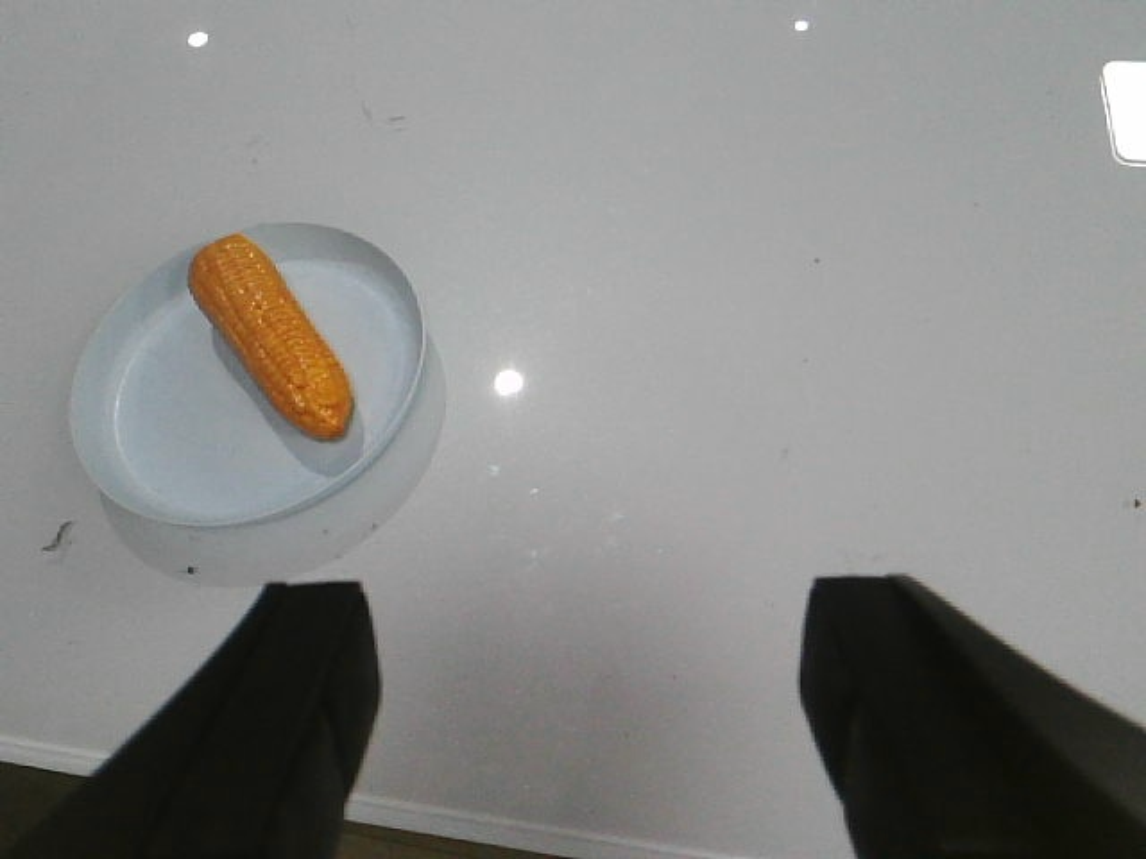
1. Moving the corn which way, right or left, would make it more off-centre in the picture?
left
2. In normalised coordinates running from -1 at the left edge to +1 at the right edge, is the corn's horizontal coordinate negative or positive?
negative
